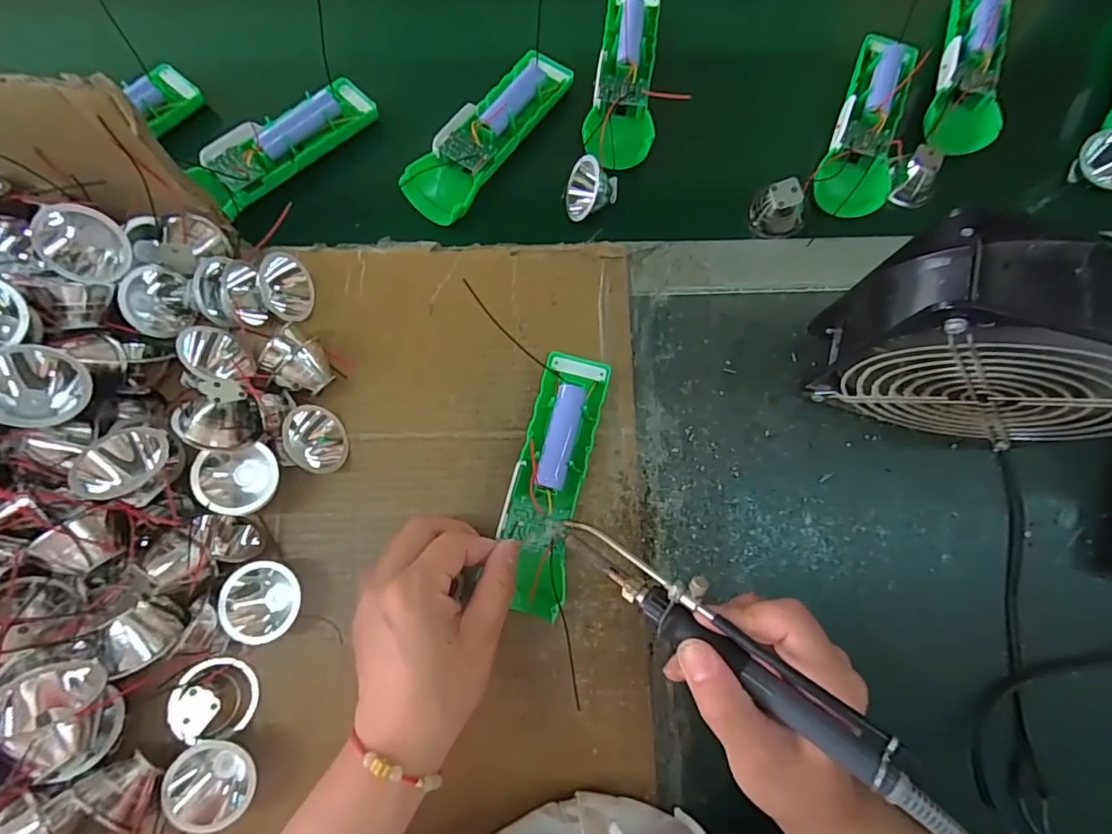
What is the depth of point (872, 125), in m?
0.371
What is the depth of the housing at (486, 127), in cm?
39.1
